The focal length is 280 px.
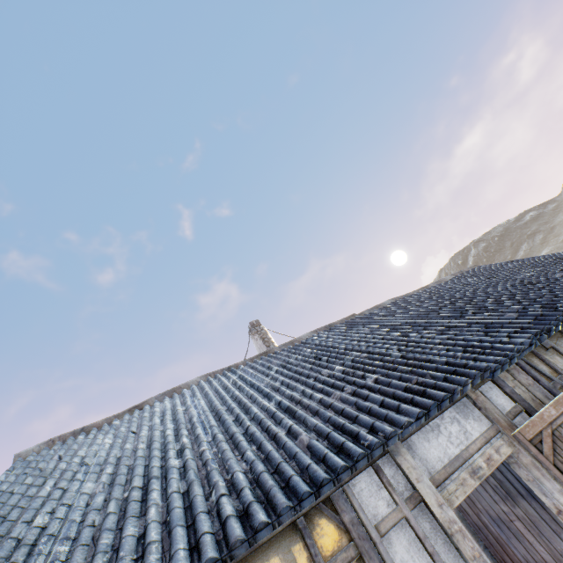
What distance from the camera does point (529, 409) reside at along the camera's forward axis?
11.5ft

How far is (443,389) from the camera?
2996mm

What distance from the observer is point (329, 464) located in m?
2.39

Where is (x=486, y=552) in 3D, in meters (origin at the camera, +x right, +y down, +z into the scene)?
(3.44, 4.56, 4.73)

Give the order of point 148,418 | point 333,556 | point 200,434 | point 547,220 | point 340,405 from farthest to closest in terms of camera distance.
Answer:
point 547,220
point 148,418
point 200,434
point 340,405
point 333,556

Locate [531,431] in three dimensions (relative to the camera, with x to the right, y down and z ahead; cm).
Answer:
(281, 168, 316)

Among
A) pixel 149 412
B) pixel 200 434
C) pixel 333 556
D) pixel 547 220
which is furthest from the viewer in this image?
pixel 547 220

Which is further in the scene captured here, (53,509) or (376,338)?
(376,338)

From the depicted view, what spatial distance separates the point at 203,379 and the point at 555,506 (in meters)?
5.67

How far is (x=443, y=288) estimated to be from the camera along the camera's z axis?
8.38 meters

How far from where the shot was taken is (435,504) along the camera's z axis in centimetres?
267

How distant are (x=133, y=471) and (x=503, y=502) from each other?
5.31 metres

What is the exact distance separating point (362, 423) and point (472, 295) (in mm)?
5305

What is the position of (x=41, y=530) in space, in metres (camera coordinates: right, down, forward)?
(-2.35, 2.45, 2.76)

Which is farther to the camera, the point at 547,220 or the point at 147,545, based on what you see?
the point at 547,220

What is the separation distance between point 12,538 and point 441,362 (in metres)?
4.92

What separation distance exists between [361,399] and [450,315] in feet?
10.4

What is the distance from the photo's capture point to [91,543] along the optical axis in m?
2.37

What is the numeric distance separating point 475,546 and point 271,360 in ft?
13.9

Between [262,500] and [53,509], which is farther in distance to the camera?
[53,509]

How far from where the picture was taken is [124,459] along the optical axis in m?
3.61

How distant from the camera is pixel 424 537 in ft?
8.22

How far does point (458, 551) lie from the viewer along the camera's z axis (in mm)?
2475
